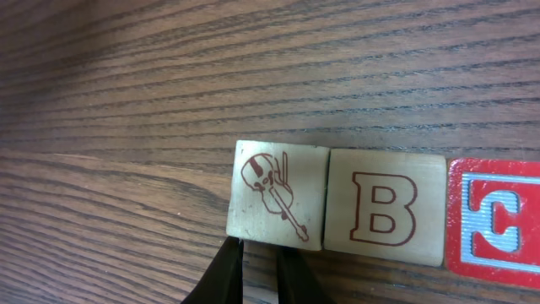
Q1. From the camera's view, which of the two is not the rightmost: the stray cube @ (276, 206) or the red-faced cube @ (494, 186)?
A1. the stray cube

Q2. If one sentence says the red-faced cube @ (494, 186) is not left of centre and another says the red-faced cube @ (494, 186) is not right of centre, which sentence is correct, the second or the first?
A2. the first

